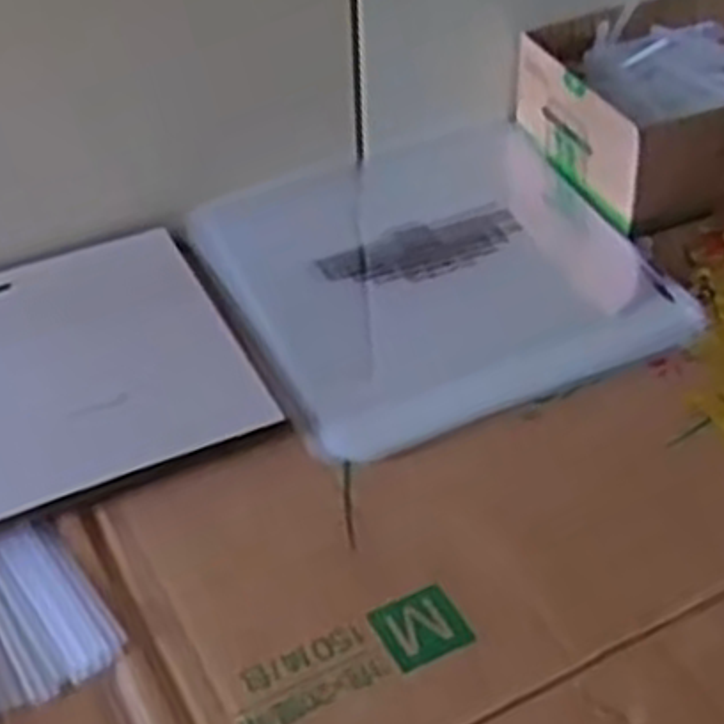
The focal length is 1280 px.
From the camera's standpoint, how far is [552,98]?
2.402ft

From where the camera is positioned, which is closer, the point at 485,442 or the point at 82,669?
the point at 82,669

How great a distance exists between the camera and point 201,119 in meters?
0.712

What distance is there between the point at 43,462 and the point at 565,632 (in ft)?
0.799

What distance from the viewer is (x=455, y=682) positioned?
19.78 inches

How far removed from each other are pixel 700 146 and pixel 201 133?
0.274 meters

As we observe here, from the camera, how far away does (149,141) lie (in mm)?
717

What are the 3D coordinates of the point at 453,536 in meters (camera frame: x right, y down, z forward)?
(0.040, 0.076, 0.558)

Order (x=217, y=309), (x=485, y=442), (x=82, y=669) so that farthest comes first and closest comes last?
(x=217, y=309), (x=485, y=442), (x=82, y=669)

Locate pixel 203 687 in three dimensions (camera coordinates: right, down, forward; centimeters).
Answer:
(-6.1, 12.6, 50.9)

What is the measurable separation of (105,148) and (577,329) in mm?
328

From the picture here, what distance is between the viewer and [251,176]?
28.61 inches

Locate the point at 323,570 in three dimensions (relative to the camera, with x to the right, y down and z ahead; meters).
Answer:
(-0.015, 0.088, 0.548)

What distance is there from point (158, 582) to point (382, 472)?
0.110 meters

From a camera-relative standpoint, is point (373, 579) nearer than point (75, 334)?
Yes

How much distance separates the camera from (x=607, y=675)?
502mm

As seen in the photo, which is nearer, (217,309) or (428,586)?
(428,586)

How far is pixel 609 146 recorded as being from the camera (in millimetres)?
702

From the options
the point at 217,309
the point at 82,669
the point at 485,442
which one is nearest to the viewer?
the point at 82,669

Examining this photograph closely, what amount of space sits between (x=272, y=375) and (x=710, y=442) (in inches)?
8.38

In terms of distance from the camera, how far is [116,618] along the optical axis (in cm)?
53.4

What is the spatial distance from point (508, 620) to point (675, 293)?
234 mm

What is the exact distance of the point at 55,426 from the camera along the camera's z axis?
605 millimetres
